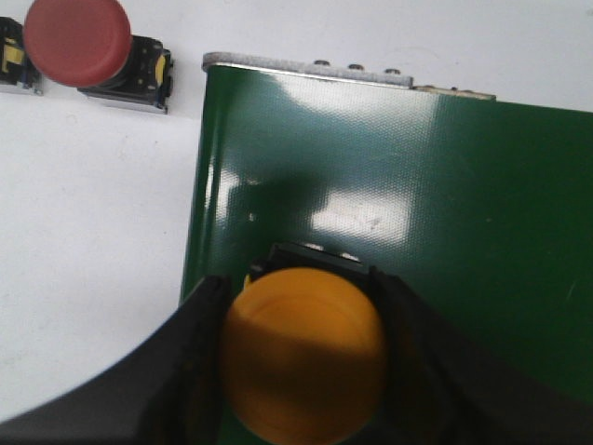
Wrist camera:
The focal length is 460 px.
whether the spot at pixel <493, 185> is farther from the viewer than the spot at pixel <566, 100>
no
Range to the spot at pixel <315, 384>?
10.2 cm
the depth at the spot at pixel <378, 138>?
17.4 cm
What distance is the spot at pixel <432, 326> from the camera at?
9.6 cm
Is the gap between the camera and the spot at pixel <303, 111> smaller than 30 cm?
yes
